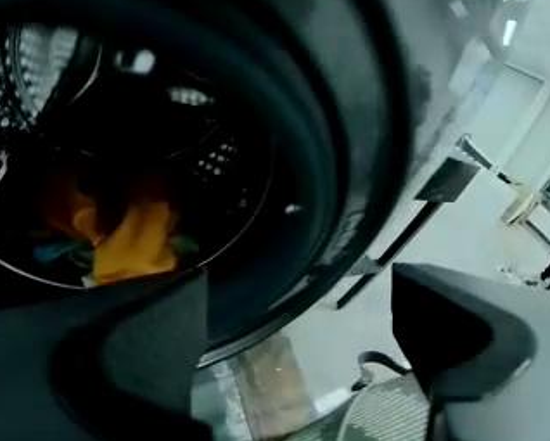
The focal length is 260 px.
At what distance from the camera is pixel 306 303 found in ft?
1.139

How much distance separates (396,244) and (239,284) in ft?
2.613

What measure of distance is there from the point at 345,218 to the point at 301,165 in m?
0.089

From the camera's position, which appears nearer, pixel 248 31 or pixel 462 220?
pixel 248 31

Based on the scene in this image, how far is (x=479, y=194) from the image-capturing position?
7.875 ft

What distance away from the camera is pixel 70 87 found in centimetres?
39.8

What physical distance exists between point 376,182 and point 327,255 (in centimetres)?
10.4

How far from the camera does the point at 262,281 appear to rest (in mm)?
279

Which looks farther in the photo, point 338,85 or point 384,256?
point 384,256

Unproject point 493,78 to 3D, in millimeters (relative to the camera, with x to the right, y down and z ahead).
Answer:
(192, -113, 158)

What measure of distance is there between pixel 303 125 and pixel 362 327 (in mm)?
1282

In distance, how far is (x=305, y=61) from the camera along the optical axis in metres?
0.098

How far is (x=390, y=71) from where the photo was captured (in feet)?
0.358

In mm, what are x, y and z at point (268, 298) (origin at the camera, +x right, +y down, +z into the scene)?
(-7, 88, 304)

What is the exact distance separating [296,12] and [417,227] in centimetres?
91.8

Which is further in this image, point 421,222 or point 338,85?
point 421,222

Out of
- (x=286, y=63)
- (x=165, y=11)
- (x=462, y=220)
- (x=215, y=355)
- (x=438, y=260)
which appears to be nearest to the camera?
(x=165, y=11)

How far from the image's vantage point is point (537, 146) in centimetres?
323.4

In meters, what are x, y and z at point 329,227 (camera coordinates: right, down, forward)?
(0.047, 0.007, 0.227)

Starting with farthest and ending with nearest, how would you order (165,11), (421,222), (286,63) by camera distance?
1. (421,222)
2. (286,63)
3. (165,11)

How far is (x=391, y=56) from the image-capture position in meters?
0.100

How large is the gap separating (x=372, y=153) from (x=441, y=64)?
0.238 feet

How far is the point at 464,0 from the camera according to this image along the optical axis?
8.4 centimetres
